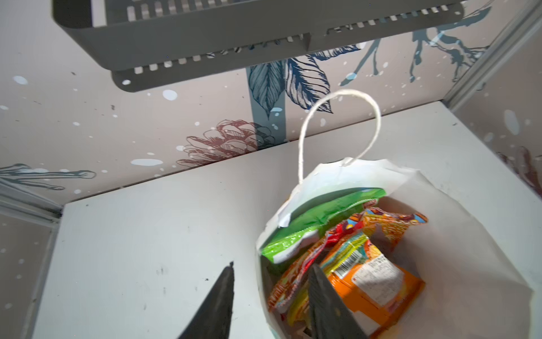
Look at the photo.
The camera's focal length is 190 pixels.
Determine the length of the bright green packet at [307, 227]. I'd say 6.2 inches.
Give me the depth of the bag at [473, 301]. Depth: 7.5 inches.
Estimate depth: the bright green packet at [307, 227]. It's 8.9 inches away.
How far is it from the bright green packet at [307, 227] over to the bag at [473, 301]? Estimated: 6.8 inches.
